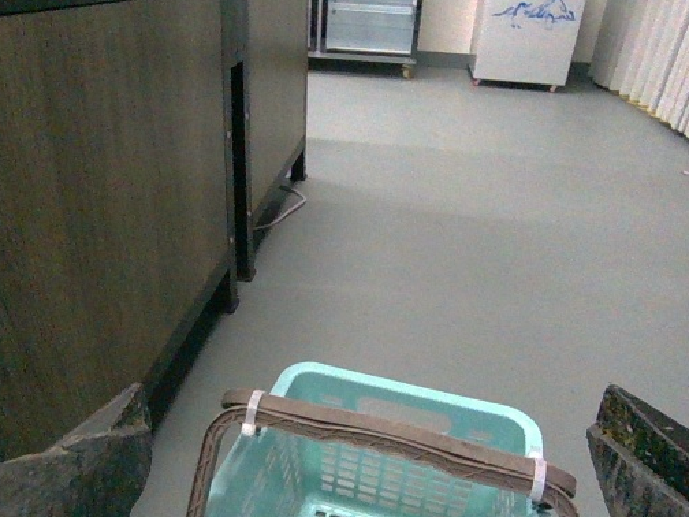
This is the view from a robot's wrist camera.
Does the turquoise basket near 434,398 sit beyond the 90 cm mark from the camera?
No.
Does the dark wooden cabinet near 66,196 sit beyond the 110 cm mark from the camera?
No.
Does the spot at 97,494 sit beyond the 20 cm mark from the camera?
No.
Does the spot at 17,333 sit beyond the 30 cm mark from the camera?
Yes.
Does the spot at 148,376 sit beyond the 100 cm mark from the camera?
No.
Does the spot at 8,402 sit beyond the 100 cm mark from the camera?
No.
